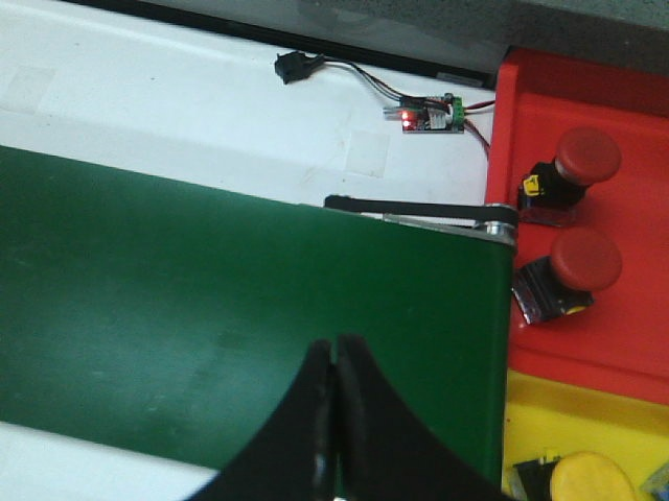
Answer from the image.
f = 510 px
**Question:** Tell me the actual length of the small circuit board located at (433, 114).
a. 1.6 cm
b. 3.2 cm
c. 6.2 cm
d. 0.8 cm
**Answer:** c

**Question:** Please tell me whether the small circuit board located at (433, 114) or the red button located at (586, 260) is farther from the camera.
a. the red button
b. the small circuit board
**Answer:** b

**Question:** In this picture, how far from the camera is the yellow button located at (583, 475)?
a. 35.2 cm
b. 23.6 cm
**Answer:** b

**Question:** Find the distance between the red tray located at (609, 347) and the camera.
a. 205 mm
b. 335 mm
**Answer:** b

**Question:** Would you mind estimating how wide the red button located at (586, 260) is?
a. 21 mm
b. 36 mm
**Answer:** b

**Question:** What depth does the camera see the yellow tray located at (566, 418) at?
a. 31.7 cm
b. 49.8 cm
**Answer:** a

